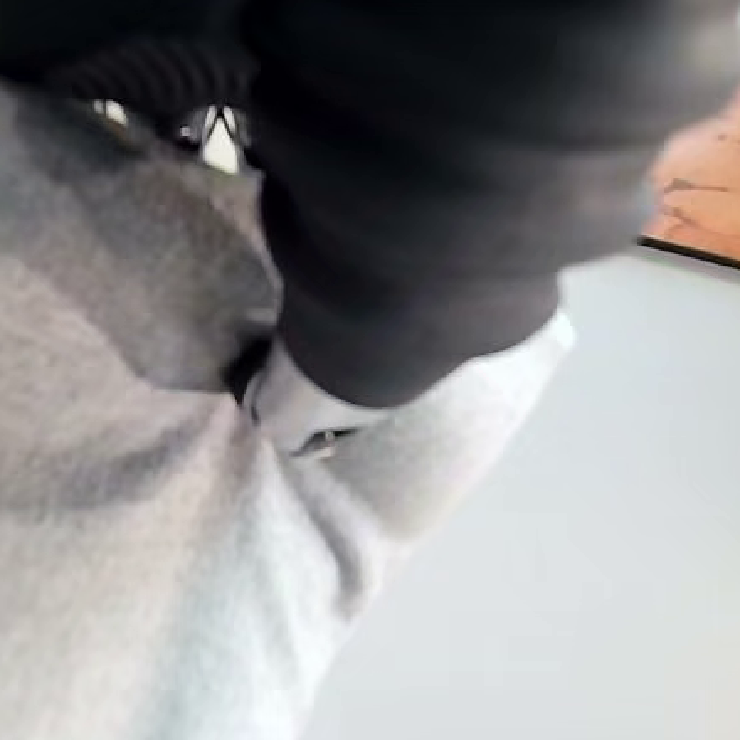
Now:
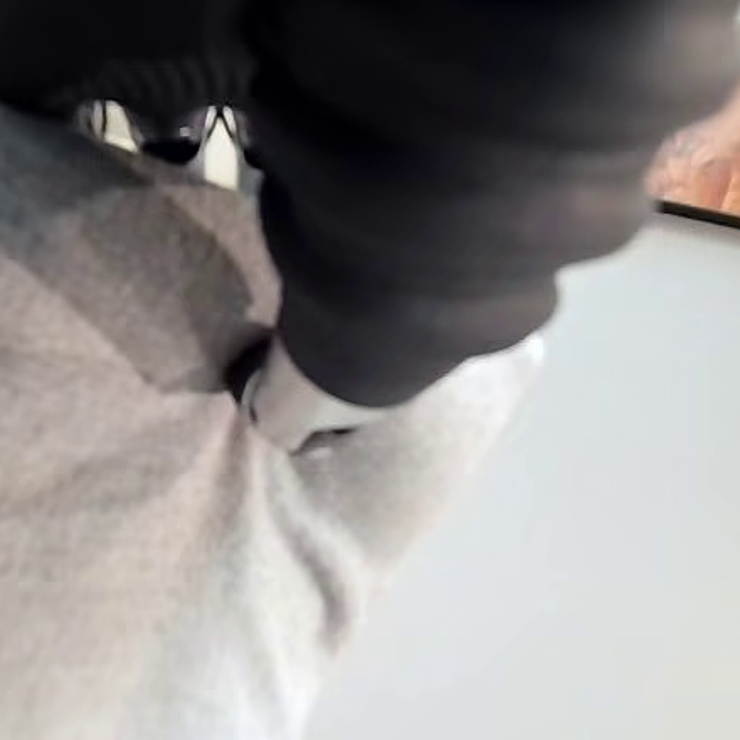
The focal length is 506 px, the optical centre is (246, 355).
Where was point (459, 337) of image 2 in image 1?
on the gripper
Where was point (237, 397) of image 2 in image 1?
moved
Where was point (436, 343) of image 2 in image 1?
on the gripper
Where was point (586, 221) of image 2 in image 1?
on the gripper
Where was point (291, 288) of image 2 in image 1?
on the gripper
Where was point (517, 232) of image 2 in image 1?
on the gripper
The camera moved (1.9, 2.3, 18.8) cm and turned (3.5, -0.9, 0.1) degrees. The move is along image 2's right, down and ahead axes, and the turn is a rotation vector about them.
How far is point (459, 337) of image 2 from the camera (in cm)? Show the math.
Same point in image 1: it moves with the camera, so can't triangulate
Depth by eye ~ 6.1 cm
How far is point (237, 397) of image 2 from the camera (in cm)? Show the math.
Same point in image 1: it moved, so can't triangulate
Depth by eye ~ 9.3 cm
